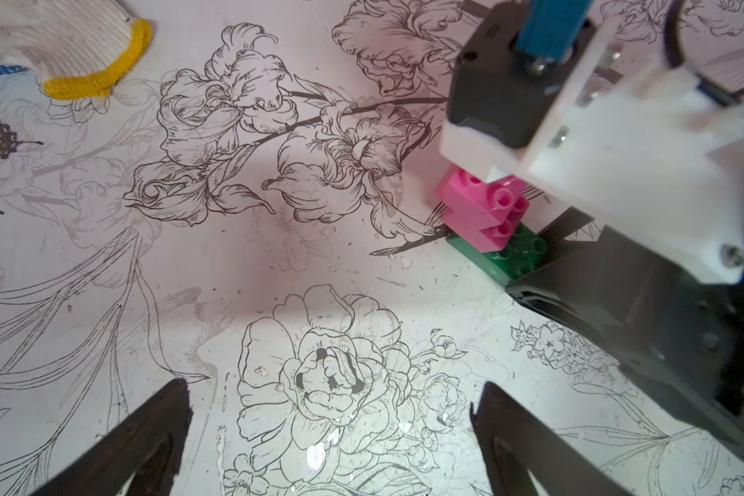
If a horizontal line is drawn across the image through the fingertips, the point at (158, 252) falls above it.
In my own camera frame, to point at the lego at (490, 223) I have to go up.
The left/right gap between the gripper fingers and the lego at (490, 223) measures 76 millimeters to the right.
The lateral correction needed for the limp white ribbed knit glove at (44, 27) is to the left.
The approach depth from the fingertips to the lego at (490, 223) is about 67 millimeters.
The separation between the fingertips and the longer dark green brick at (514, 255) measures 135 millimeters.
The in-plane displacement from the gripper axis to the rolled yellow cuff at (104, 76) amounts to 143 millimeters to the left and 87 millimeters up.
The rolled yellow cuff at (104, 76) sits 219 millimeters from the gripper's fingertips.
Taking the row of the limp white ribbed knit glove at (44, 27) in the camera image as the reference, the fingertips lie below it.
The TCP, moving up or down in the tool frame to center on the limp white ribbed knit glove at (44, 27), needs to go 113 millimeters up.
